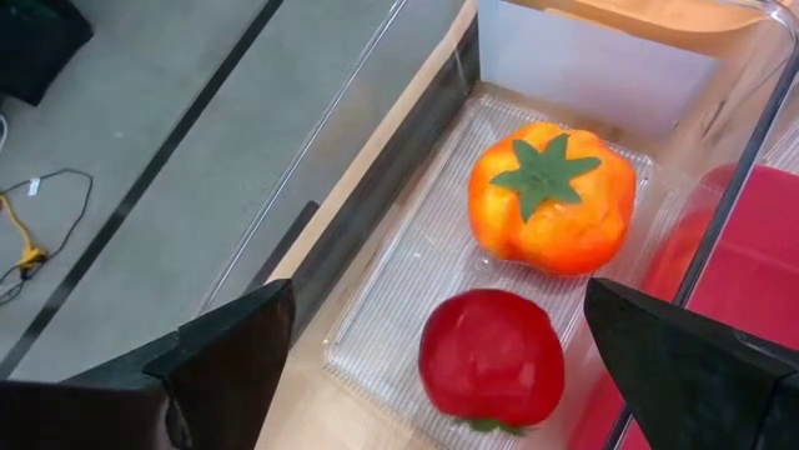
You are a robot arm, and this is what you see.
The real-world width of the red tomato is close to 2.5 inches.
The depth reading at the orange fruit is 7.1 inches.
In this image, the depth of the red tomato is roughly 6.7 inches.
